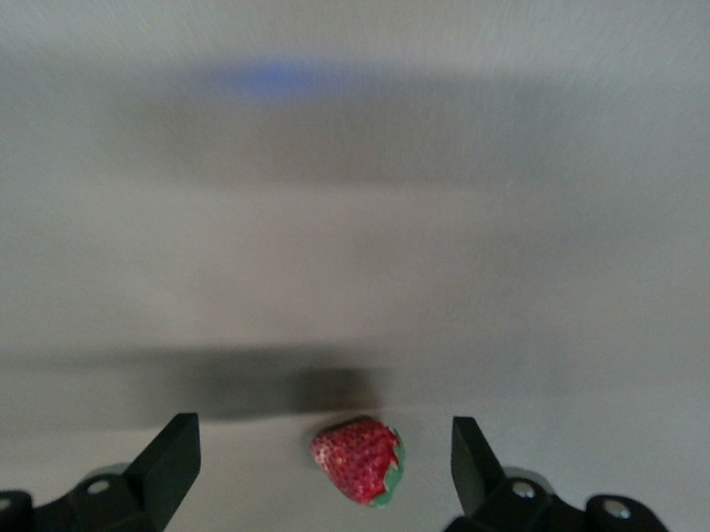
- Work out how far the surface at (128,243) is from the camera's viewpoint. Answer in mm.
- 134 mm
- Let me know whether the surface at (294,498) is farther from the camera than 92 mm.
- Yes
- What's the z-distance of the surface at (142,440) from the camera? Answer in mm.
- 166 mm
